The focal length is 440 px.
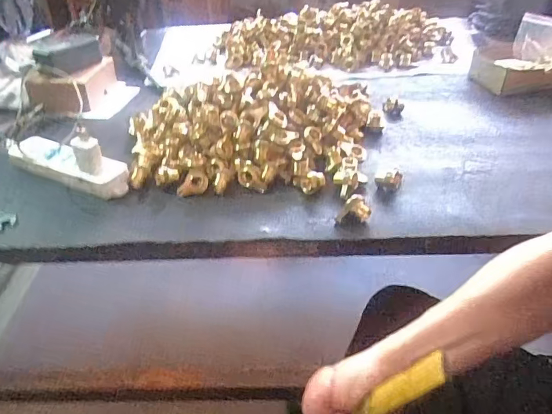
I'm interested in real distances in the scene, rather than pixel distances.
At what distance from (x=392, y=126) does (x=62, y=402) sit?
0.89 metres

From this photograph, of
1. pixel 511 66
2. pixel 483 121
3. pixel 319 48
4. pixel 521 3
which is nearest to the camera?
pixel 483 121

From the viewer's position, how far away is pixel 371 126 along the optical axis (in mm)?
754

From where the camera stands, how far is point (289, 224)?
1.863ft

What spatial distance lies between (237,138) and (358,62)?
1.688 feet

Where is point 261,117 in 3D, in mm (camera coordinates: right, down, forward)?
(-22, -135, 669)

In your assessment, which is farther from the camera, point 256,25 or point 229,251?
point 256,25

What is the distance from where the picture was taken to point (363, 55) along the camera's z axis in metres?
1.04

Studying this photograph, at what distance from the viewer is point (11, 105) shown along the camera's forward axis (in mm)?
854

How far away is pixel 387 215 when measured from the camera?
57.4 cm

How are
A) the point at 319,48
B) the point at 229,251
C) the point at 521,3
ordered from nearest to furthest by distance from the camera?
the point at 229,251, the point at 319,48, the point at 521,3

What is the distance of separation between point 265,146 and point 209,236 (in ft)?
0.54

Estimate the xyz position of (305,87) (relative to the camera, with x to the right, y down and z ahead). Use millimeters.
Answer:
(47, -192, 718)

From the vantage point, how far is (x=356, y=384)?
0.38 m

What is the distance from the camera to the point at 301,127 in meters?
0.68

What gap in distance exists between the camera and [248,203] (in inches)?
23.98

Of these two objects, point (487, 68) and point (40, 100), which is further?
point (487, 68)

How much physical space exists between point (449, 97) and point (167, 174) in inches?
23.38

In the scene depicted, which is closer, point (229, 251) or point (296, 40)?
point (229, 251)

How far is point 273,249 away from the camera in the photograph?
560 millimetres

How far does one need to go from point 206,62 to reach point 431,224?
2.410ft

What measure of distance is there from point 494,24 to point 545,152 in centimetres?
69.5

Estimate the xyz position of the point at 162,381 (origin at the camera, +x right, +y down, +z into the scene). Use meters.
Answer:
(-0.234, 0.357, 0.905)
